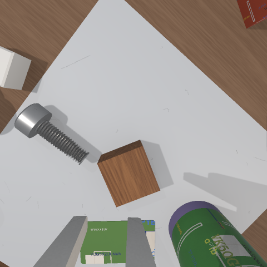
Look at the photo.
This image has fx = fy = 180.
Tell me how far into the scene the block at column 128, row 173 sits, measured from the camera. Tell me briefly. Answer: The block at column 128, row 173 is at a depth of 16.9 cm.
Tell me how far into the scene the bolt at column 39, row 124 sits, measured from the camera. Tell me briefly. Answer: The bolt at column 39, row 124 is at a depth of 16.5 cm.
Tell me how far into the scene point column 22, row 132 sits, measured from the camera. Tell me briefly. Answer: Point column 22, row 132 is at a depth of 16.2 cm.
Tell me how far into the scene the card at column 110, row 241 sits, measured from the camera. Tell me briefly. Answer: The card at column 110, row 241 is at a depth of 21.1 cm.
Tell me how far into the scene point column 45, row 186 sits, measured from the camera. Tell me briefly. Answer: Point column 45, row 186 is at a depth of 19.7 cm.
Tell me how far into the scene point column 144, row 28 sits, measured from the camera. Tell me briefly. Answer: Point column 144, row 28 is at a depth of 17.7 cm.
